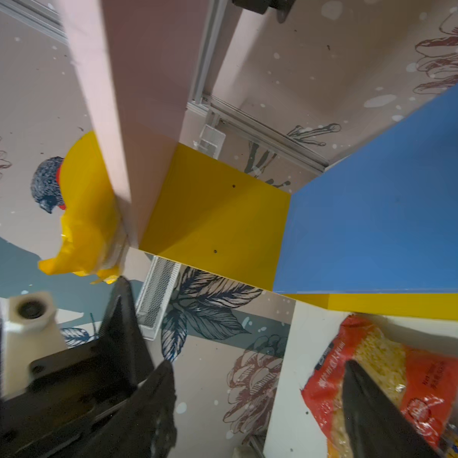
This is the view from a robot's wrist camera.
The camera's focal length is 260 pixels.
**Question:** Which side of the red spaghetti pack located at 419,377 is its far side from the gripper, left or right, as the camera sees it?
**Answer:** right

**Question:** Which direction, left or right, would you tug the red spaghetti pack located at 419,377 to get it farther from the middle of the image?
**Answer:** right

